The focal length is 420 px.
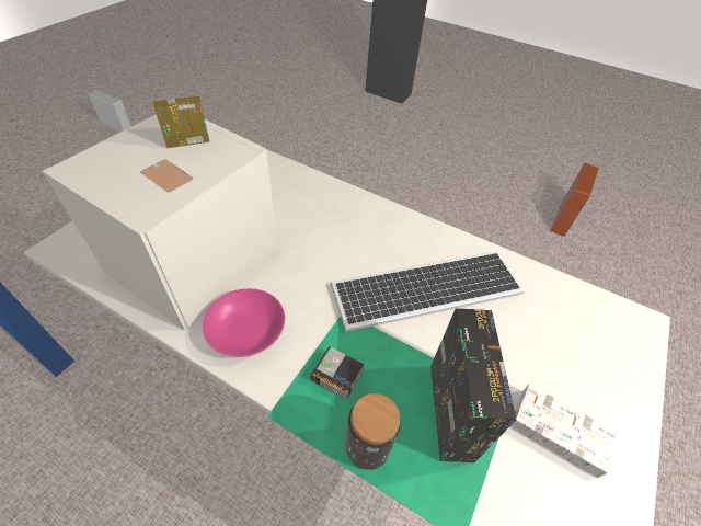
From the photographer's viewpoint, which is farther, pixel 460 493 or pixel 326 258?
pixel 326 258

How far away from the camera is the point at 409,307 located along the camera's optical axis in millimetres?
922

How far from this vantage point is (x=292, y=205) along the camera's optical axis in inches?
45.11

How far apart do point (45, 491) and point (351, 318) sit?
1.40 metres

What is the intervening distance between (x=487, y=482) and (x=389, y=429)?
0.783ft

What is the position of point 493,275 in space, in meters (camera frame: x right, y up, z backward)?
(0.341, -0.030, -0.996)

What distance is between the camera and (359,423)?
24.61 inches

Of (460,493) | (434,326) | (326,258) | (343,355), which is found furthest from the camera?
(326,258)

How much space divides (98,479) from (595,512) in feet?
5.20

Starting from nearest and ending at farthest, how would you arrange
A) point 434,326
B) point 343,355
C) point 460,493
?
1. point 460,493
2. point 343,355
3. point 434,326

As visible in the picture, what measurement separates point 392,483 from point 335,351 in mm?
255

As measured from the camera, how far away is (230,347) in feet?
2.77

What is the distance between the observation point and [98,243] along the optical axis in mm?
836

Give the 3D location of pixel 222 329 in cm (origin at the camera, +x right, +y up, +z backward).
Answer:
(-26.7, -13.9, -87.5)

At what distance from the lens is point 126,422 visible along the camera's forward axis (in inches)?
64.36

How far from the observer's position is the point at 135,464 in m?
1.54

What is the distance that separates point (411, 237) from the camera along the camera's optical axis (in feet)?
3.58

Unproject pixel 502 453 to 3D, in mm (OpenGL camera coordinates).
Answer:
(272, -341, -749)

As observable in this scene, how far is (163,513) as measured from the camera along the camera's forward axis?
1444mm

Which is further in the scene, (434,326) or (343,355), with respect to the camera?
(434,326)

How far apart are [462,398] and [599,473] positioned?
0.32 metres

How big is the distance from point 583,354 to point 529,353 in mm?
117
